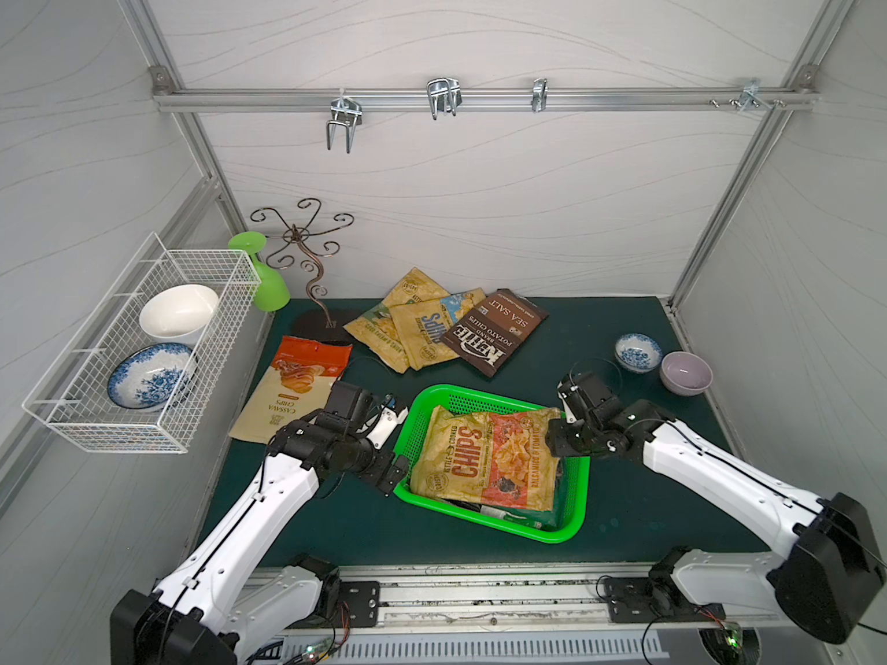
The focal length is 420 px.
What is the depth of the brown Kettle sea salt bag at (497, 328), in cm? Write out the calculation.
Edge pixels: (471, 306), (523, 350)
Real size ≈ 19.3 cm
Size in the image = sqrt((523 - 471)^2 + (350 - 306)^2) = 68 px
Distance = focal length * real size / size in the image = 420 * 19.3 / 68 = 119.2 cm
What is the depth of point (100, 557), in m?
0.652
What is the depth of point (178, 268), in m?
0.796
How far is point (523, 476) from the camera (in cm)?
84.9
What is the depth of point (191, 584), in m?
0.403
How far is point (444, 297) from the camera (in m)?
1.238
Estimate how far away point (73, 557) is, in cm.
60.4
